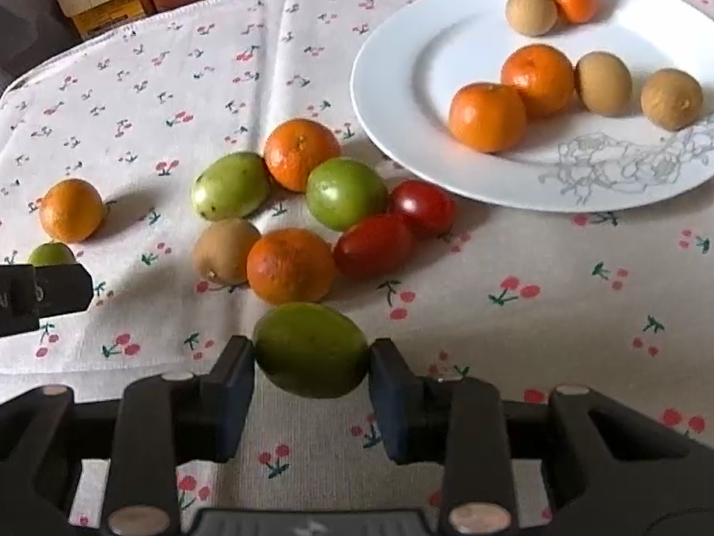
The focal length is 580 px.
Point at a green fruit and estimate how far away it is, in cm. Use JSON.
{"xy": [309, 350], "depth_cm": 13.7}
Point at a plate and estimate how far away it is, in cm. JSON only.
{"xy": [578, 160], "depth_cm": 21.9}
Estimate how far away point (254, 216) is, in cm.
25.2
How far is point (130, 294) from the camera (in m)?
0.241
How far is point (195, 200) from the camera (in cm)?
25.1
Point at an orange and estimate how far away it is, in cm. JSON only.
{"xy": [487, 118], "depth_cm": 22.1}
